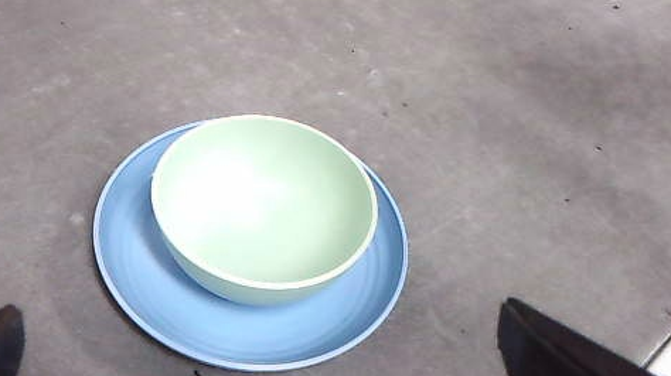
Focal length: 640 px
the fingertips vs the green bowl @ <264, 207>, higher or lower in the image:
lower
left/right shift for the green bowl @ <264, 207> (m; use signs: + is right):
-0.001
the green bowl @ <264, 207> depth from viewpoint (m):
0.447
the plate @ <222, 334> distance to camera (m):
0.380
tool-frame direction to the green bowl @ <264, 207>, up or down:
down
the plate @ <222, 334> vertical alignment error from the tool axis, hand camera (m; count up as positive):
-0.156
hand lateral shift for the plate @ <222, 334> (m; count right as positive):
-0.025
